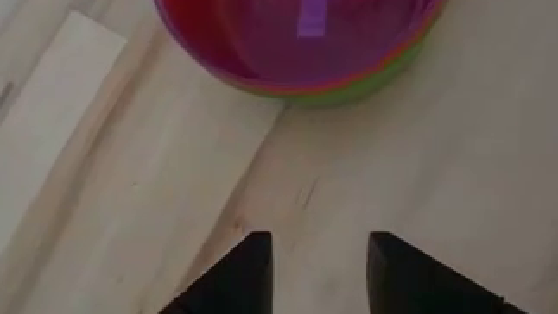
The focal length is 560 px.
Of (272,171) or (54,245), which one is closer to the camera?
(272,171)

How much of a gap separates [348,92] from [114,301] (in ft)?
0.479

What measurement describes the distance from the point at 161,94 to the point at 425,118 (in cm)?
12.7

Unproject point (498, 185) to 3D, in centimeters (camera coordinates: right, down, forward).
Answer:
(9.0, 1.2, 23.0)

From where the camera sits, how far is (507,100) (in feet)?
0.773

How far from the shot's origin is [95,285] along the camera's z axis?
0.872ft

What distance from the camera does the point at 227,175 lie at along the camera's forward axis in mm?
260

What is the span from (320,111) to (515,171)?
0.086 meters

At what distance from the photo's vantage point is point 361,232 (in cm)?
24.0

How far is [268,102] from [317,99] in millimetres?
45

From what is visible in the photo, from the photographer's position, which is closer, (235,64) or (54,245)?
(235,64)

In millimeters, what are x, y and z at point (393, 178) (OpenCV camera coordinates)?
(49, 9, 241)

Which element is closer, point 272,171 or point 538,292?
point 538,292

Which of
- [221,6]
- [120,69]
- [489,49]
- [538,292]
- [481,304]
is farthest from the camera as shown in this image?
[120,69]

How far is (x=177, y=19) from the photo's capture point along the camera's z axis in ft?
0.735

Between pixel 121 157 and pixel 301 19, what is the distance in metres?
0.110

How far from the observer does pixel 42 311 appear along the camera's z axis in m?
0.270

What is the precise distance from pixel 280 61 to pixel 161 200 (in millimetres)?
86

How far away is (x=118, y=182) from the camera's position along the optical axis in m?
0.274

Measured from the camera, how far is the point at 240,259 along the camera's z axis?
89 mm

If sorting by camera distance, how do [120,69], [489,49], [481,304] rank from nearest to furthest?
[481,304] → [489,49] → [120,69]

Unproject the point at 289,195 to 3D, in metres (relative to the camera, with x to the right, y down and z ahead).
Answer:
(0.004, 0.017, 0.251)

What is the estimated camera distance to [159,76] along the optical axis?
0.279 metres
